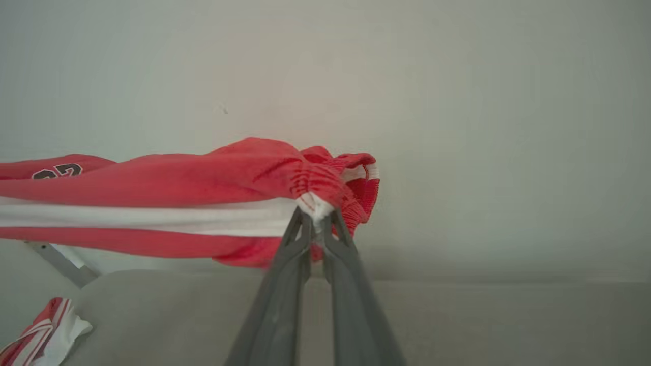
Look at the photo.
Range to the garment at [203, 177] (cm)? Just the number. Answer: 12.2
depth from camera for the spot at [535, 238]
I need it in cm. Just the number. Answer: 36.7
Guess how far the table at [457, 325] is from the lens. I need it in cm. Just the number. Answer: 28.2
Which has the larger distance to the camera, the spot at [221, 172] or the spot at [137, 318]? Answer: spot at [137, 318]
